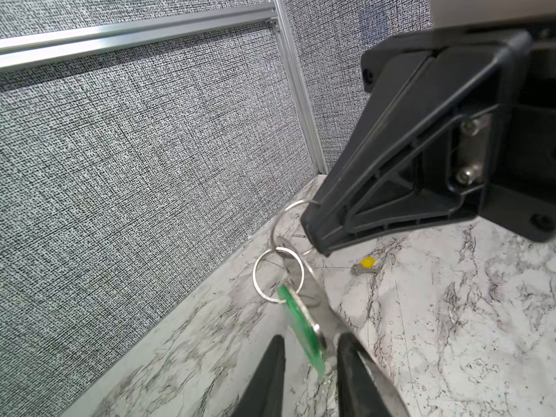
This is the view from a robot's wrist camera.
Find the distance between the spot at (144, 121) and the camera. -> approximately 526 mm
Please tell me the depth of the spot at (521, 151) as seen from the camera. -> approximately 78 mm
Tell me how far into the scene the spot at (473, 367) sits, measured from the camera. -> approximately 245 mm
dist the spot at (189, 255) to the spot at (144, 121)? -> approximately 298 mm
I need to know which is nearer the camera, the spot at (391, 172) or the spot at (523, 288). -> the spot at (391, 172)
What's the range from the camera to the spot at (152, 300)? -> approximately 566 mm
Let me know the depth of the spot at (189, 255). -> approximately 614 mm
